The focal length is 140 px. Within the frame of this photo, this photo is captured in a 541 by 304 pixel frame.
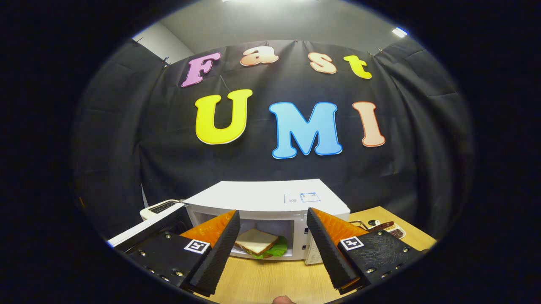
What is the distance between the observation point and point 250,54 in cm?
63.9

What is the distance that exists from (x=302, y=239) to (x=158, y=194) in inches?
35.62

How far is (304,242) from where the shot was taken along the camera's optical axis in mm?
264

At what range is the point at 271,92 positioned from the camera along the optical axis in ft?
2.07

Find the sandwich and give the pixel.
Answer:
(258, 244)

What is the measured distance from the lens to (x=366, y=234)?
2.52 inches

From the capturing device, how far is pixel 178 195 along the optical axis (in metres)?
0.63

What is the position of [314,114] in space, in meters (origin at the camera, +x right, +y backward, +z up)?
(0.211, -0.622, 0.227)

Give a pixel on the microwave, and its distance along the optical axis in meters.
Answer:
[270, 202], 0.316 meters

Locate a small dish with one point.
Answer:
(391, 230)

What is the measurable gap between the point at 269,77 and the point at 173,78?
2.238 ft

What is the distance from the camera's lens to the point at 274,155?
24.51 inches

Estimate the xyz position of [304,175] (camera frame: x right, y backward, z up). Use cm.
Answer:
(15.6, -61.3, -11.2)

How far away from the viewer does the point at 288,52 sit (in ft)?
2.09

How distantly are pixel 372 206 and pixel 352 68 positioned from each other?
3.257 feet

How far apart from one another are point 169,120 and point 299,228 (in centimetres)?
88.1

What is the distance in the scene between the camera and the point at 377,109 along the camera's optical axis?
591 millimetres
